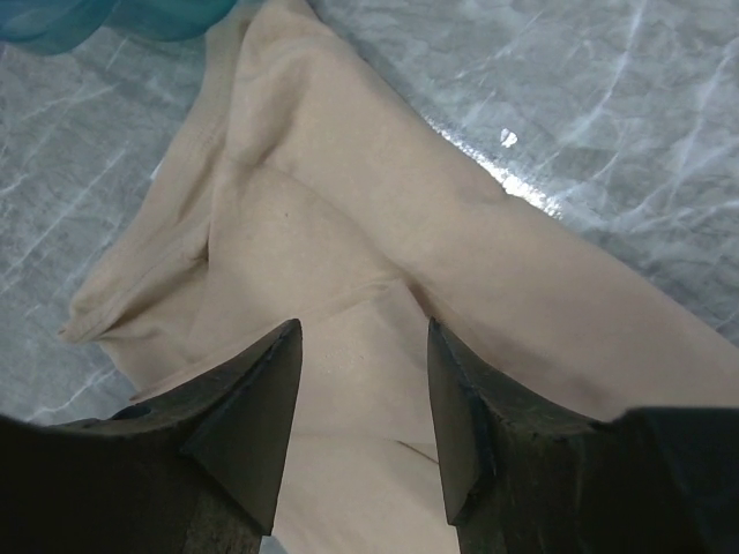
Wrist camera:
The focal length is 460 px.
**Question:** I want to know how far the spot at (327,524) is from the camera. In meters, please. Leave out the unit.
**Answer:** 0.237

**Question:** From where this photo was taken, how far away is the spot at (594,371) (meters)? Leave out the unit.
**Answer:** 0.181

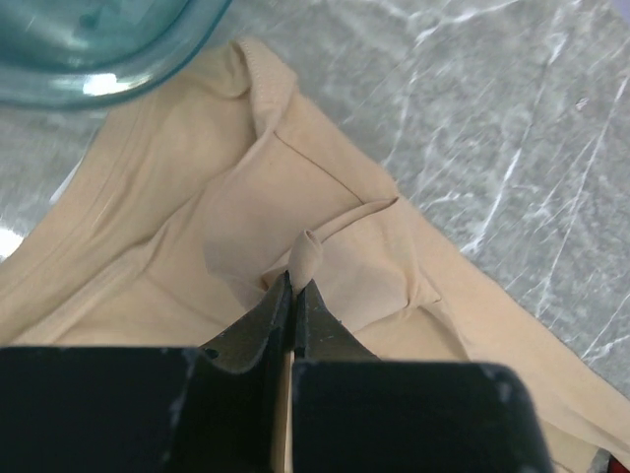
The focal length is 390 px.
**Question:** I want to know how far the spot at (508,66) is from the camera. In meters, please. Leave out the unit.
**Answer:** 0.329

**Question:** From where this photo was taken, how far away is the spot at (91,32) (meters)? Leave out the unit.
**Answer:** 0.217

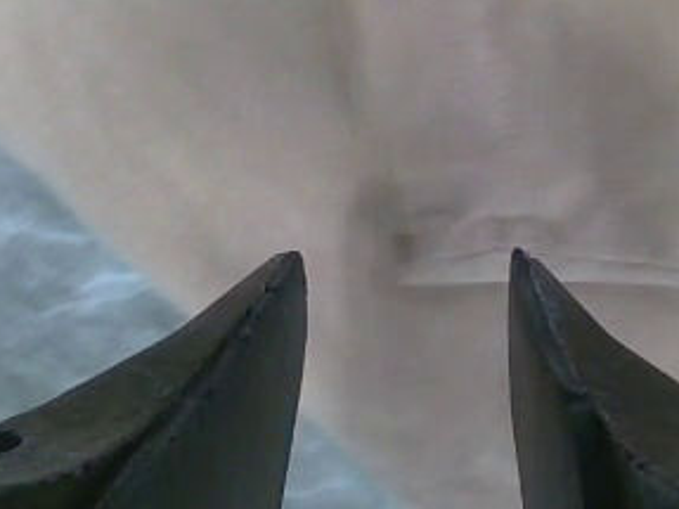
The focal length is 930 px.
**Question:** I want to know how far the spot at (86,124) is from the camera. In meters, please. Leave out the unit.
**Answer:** 0.184

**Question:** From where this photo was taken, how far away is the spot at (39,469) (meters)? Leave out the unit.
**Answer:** 0.072

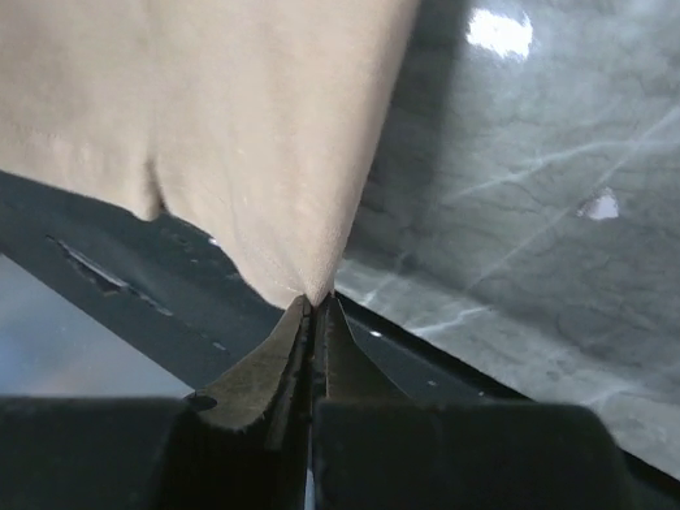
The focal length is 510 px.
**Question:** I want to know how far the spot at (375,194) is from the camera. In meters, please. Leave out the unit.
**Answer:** 0.162

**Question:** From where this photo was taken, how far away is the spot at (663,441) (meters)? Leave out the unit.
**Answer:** 0.151

